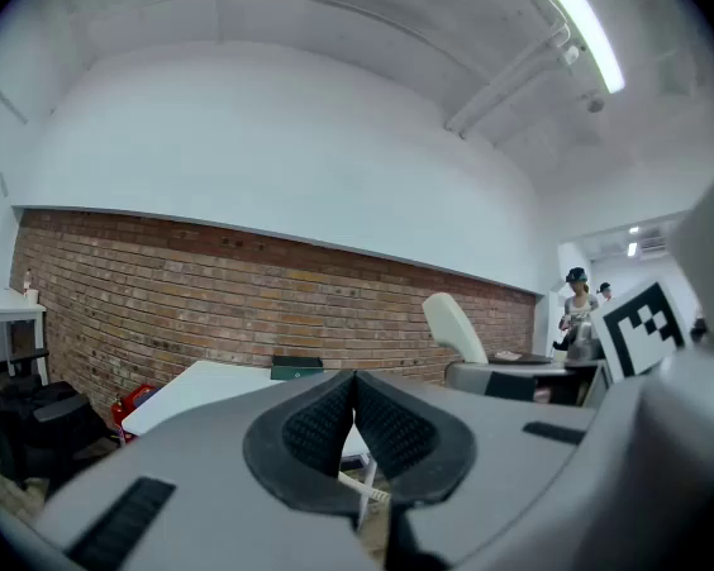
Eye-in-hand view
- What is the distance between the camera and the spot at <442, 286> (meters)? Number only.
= 1.37
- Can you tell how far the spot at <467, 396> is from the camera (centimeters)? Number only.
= 7
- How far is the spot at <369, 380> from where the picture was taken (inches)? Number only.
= 4
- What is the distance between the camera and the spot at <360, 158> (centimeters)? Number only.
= 104
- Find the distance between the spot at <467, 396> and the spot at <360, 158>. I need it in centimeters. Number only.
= 127
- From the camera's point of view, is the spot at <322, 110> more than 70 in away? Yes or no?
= No.
